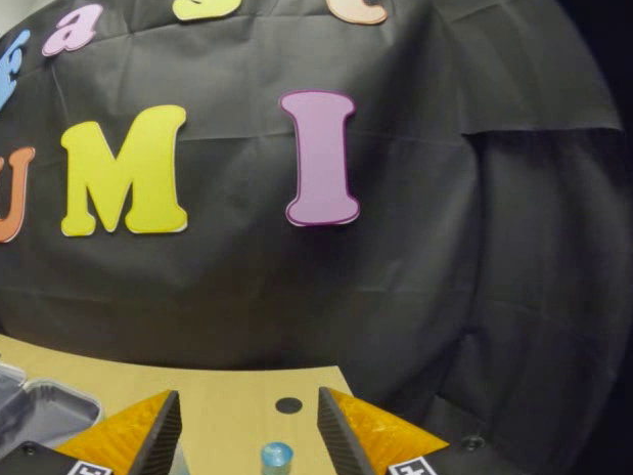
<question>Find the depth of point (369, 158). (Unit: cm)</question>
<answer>74.8 cm</answer>
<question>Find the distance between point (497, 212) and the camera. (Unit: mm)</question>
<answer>795 mm</answer>
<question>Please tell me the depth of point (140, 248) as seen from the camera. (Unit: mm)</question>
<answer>693 mm</answer>
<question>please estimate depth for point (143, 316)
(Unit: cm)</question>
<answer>71.1 cm</answer>
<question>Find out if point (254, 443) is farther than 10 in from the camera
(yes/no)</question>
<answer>Yes</answer>
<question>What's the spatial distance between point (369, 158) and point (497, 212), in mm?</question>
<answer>377 mm</answer>
